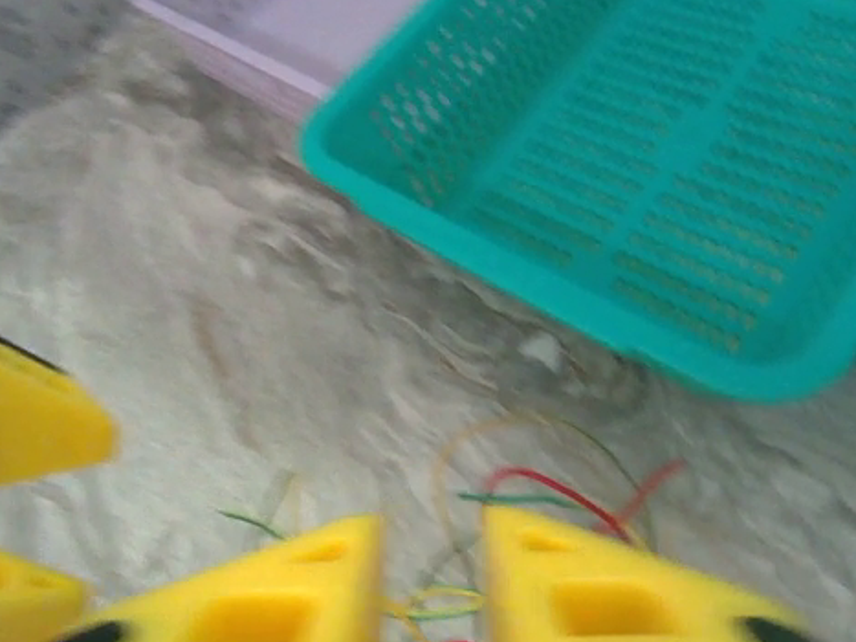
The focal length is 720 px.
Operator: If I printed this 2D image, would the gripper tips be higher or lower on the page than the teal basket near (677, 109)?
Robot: The gripper tips are lower in the 2D image.
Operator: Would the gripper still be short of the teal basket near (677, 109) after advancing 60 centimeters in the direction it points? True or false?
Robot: false
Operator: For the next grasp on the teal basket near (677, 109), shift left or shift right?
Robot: Hmm, right.
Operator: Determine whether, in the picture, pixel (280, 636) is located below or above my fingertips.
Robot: Pixel (280, 636) appears below the fingertips in the picture.
